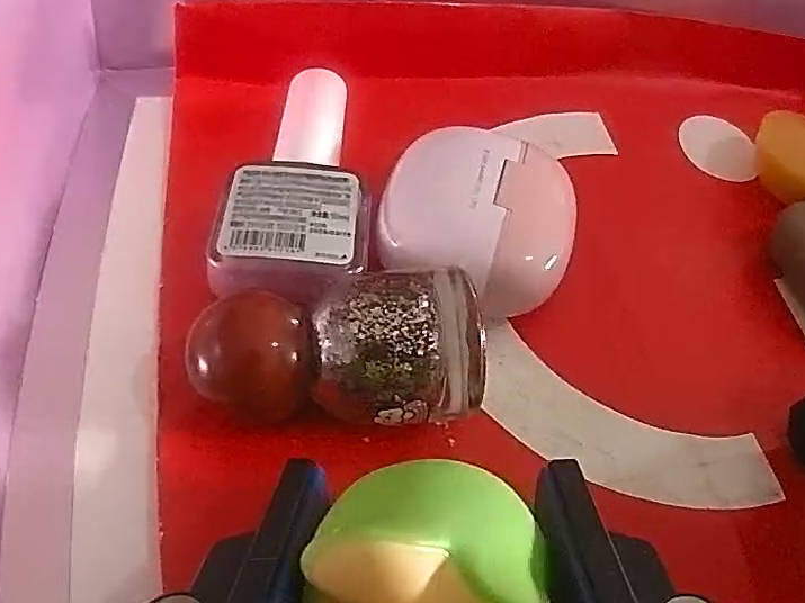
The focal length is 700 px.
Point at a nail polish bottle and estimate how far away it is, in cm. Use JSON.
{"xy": [293, 223], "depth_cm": 14.8}
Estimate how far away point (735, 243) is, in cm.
19.7
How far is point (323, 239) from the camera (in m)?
0.146
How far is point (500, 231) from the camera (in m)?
0.151
